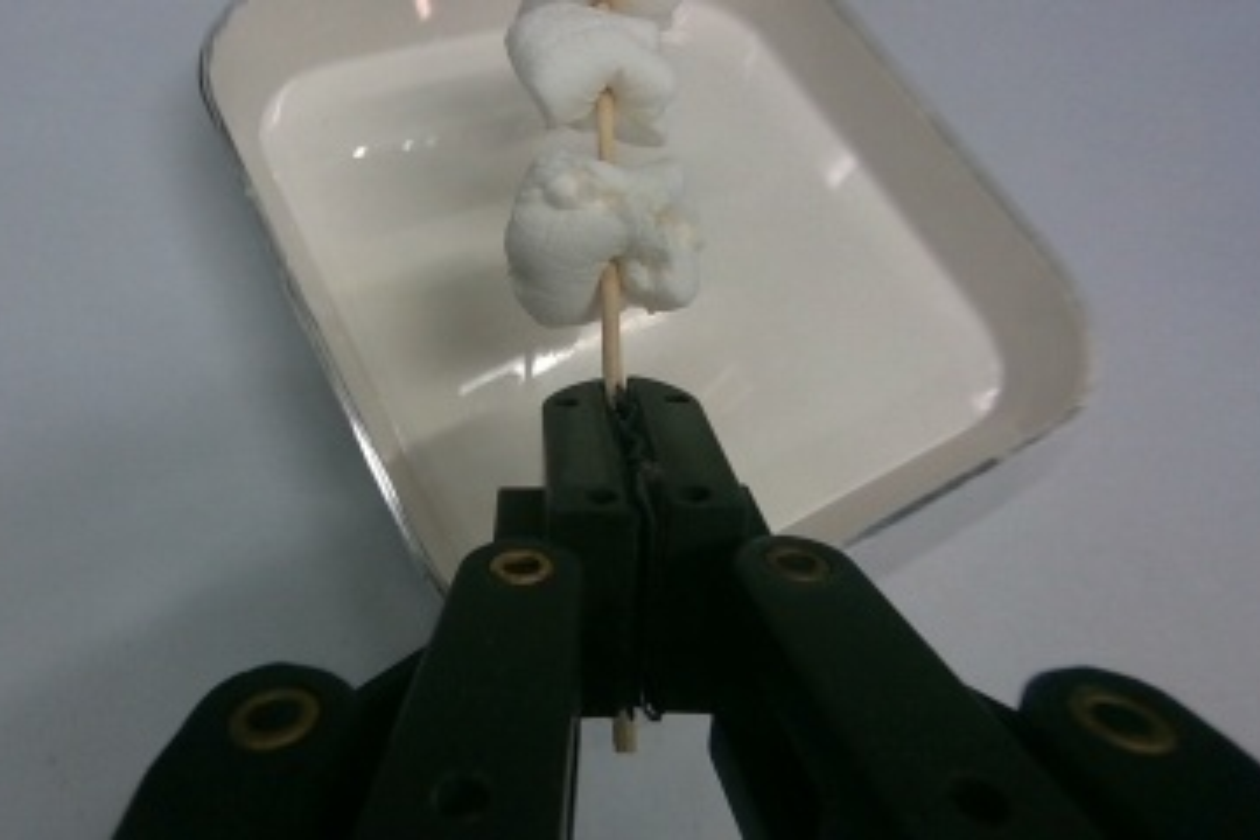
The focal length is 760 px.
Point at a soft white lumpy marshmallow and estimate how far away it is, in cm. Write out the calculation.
Location: (596, 211)
Edge pixels: (505, 238), (698, 238)
Span in the image = 698 - 505 = 193 px
Real span ≈ 2.5 cm
Distance = focal length * real span / span in the image = 760 * 2.5 / 193 = 9.8 cm
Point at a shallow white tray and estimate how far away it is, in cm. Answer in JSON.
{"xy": [873, 348], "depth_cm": 16.7}
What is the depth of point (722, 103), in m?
0.190
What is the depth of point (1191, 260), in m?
0.202
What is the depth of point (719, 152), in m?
0.183
